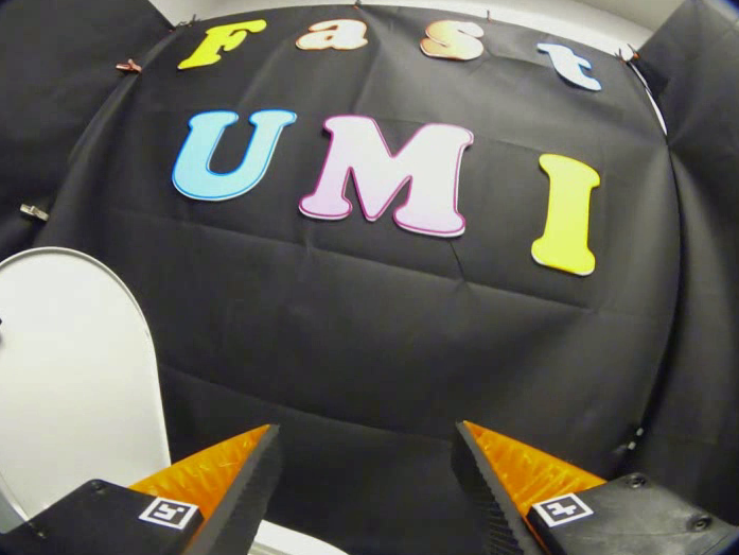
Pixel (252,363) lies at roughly 68.0 centimetres from the camera.
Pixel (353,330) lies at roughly 68.2 centimetres from the camera.
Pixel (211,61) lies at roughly 97.5 centimetres from the camera.
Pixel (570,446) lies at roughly 56.9 centimetres from the camera.
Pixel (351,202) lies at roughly 75.7 centimetres from the camera.
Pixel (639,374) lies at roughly 58.7 centimetres from the camera.
